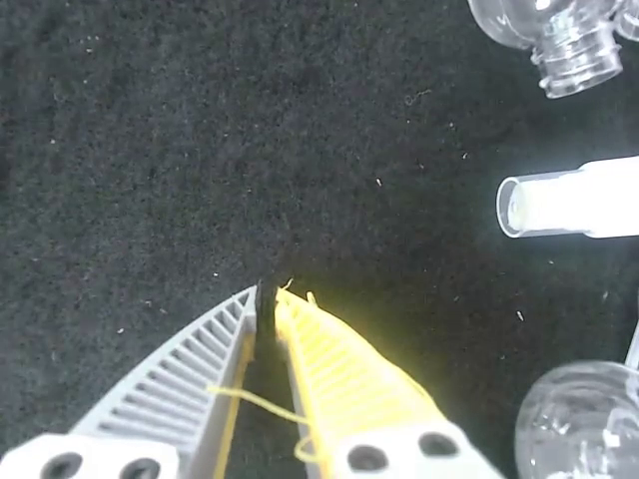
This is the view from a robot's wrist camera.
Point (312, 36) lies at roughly 16 cm from the camera.
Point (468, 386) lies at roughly 15 cm from the camera.
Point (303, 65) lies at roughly 16 cm from the camera.
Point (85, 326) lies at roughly 15 cm from the camera.
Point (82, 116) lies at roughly 15 cm from the camera.
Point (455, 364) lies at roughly 15 cm from the camera.
